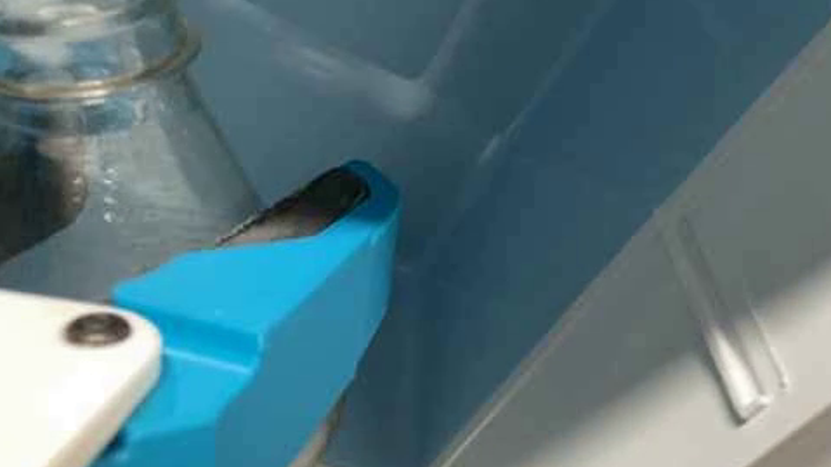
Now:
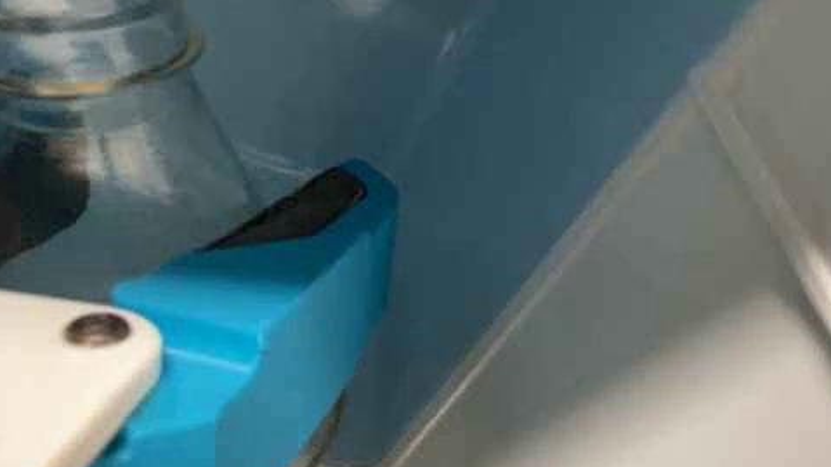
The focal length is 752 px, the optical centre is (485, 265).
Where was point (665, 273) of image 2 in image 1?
[633, 339]
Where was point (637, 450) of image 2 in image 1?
[609, 456]
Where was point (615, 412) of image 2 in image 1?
[596, 432]
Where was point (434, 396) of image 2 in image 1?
[464, 428]
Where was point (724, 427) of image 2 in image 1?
[662, 438]
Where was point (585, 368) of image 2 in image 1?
[578, 404]
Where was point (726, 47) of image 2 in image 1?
[677, 193]
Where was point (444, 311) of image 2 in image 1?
[475, 363]
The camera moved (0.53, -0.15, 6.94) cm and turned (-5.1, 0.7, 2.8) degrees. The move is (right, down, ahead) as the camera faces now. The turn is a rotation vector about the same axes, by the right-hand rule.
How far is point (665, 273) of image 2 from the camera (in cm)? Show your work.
Same point in image 1: (633, 339)
Lens distortion: small
Corrected for the turn = (633, 339) rotated by (5.1, -0.7, -2.8) degrees = (625, 265)
Disparity in x = 625 − 665 = -40 px
Pixels from centre = 625 − 485 = 140 px
Depth = (focal length × move right − pixels from centre × move ahead) ÷ disparity = (752 × 0.53 − 140 × 6.94) ÷ (-40) = (398.56 − 971.6) ÷ (-40) = -573.04 ÷ (-40) = 14.3 cm
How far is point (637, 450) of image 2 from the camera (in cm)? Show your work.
Same point in image 1: (609, 456)
Lens distortion: small
Corrected for the turn = (609, 456) rotated by (5.1, -0.7, -2.8) degrees = (605, 380)
Disparity in y = 380 − 450 = -70 px
Pixels from centre = 380 − 265 = 115 px
Depth = (focal length × move down − pixels from centre × move ahead) ÷ disparity = (752 × (-0.15) − 115 × 6.94) ÷ (-70) = (-112.8 − 798.1) ÷ (-70) = -910.9 ÷ (-70) = 13.0 cm
